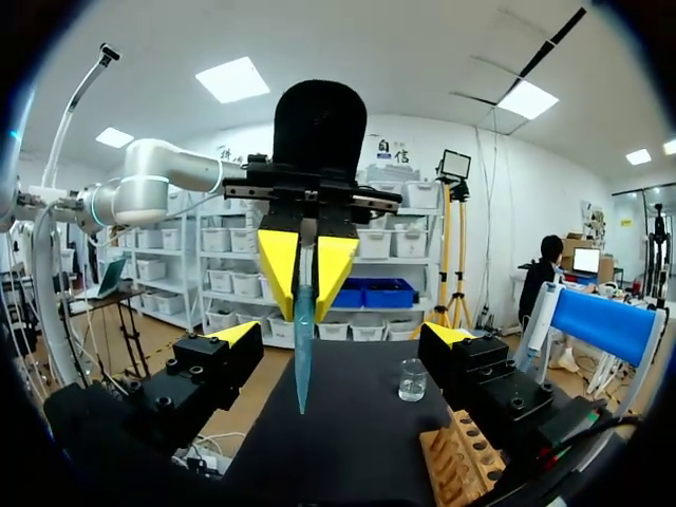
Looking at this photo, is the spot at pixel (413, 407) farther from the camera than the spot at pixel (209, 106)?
no
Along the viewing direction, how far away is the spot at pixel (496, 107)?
1.69 metres
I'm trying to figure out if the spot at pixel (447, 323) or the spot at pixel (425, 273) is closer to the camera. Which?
the spot at pixel (447, 323)
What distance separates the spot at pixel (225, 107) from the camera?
2.01 metres
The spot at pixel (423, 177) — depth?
2.30 metres
